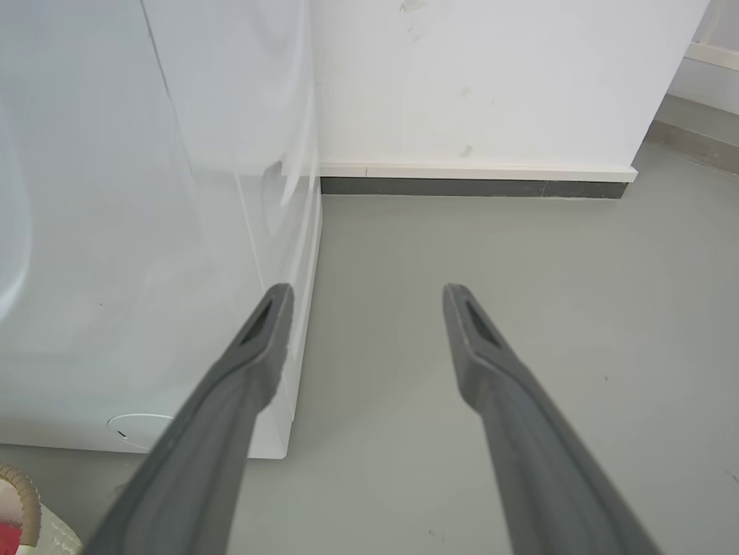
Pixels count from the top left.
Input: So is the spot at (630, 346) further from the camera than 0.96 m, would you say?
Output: no
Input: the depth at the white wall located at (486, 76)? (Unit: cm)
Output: The depth is 69.7 cm.
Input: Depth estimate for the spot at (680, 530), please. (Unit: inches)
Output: Estimated at 16.0 in.
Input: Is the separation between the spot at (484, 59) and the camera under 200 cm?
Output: yes
